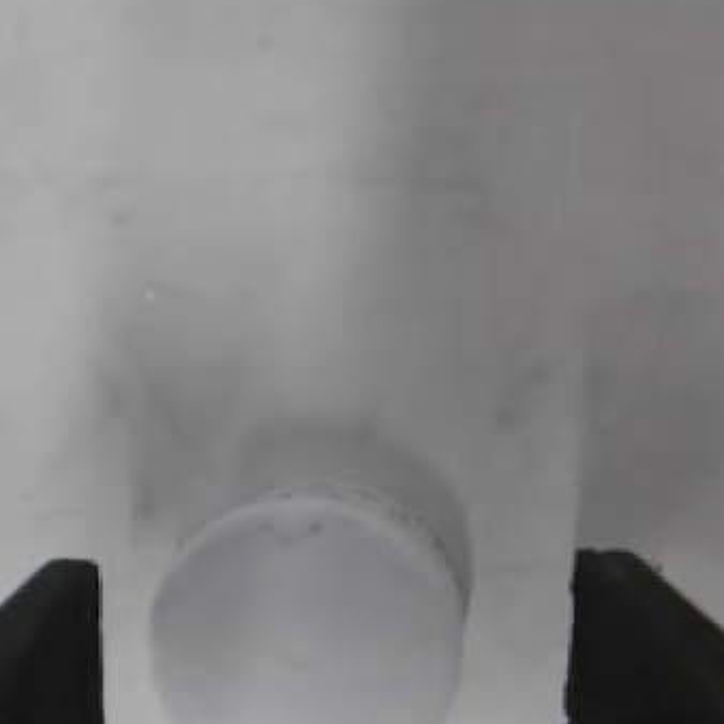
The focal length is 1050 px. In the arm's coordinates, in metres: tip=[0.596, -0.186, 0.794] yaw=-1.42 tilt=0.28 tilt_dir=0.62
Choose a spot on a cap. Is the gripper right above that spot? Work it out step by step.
Cap: pixel (309, 632)
Where the gripper would land: (350, 590)
Error right in the image ~ -0.006 m
Error up in the image ~ -0.005 m
Image right, in the arm's axes = (cos(yaw), sin(yaw)) = (cos(-1.42), sin(-1.42)) = (0.150, -0.989)
Image up, in the arm's axes = (-sin(yaw), cos(yaw)) = (0.989, 0.150)
Move = error right * image right + error up * image up = -0.006 * (0.150, -0.989) + (-0.005) * (0.989, 0.150) = (-0.006, 0.005) m
Target = tip + move = (0.596, -0.186) + (-0.006, 0.005) = (0.590, -0.181) m
Distance to move = sqrt((-0.006)**2 + 0.005**2) = 0.008 m
Lined up (within 0.02 m)? 0.008 < 0.02, so yes
